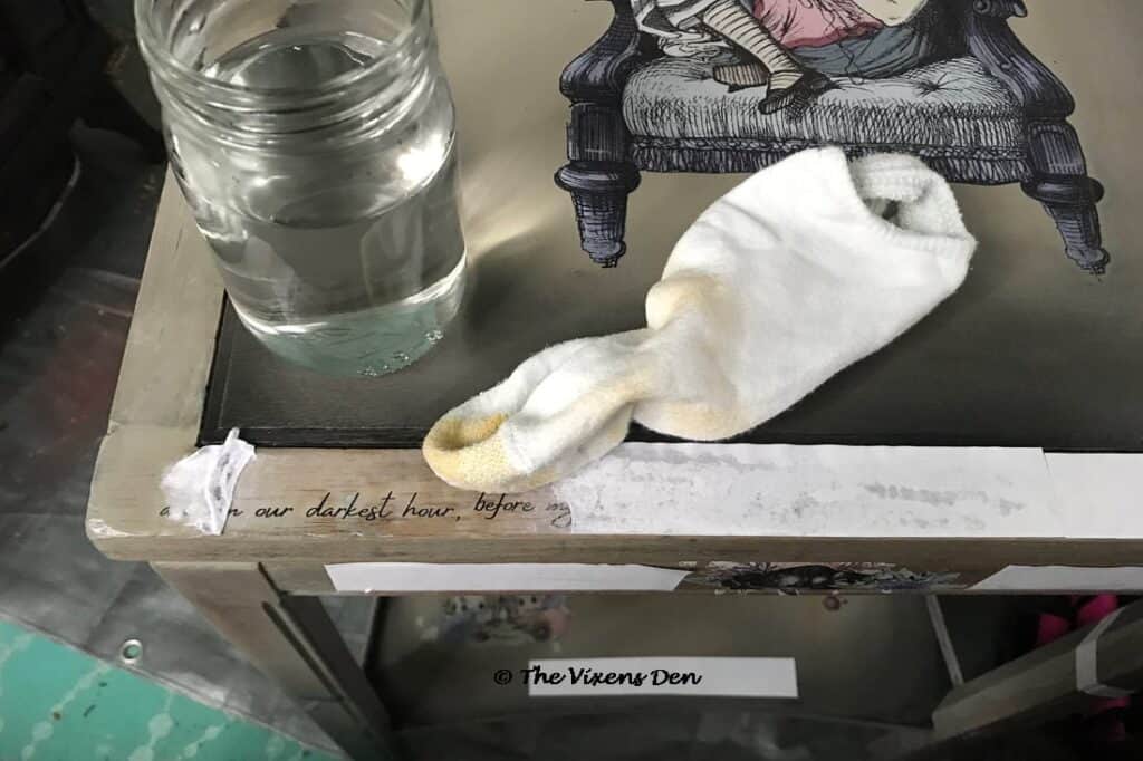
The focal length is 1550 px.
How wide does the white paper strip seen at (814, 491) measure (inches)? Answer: approx. 1.0 in
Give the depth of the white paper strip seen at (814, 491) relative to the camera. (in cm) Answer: approx. 44.9 cm
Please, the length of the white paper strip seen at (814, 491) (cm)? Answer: approx. 14.4 cm
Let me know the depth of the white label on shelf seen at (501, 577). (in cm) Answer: approx. 47.8 cm
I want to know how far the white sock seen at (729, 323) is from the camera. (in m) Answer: approx. 0.457 m
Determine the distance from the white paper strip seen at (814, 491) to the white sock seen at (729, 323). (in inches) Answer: approx. 2.2 in
